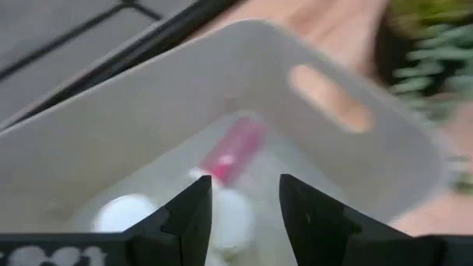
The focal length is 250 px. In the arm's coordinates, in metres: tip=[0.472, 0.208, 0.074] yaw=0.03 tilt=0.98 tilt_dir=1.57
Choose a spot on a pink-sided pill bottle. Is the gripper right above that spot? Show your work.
Pink-sided pill bottle: at (234, 148)
Spot straight below the gripper: (240, 223)
Offset right in the image ≈ -0.001 m
Offset up in the image ≈ 0.063 m
Image right, in the arm's axes = (cos(yaw), sin(yaw)) = (cos(0.03), sin(0.03)) = (1.000, 0.030)
Image up, in the arm's axes = (-sin(yaw), cos(yaw)) = (-0.030, 1.000)
Move = offset right × image right + offset up × image up = -0.001 × (1.000, 0.030) + 0.063 × (-0.030, 1.000) = (-0.003, 0.063) m
Goal = tip + move = (0.472, 0.208) + (-0.003, 0.063) = (0.469, 0.271) m
Length of the move = √((-0.003)² + 0.063²) = 0.063 m
Lined up (within 0.02 m)? 0.063 ≥ 0.02, so no
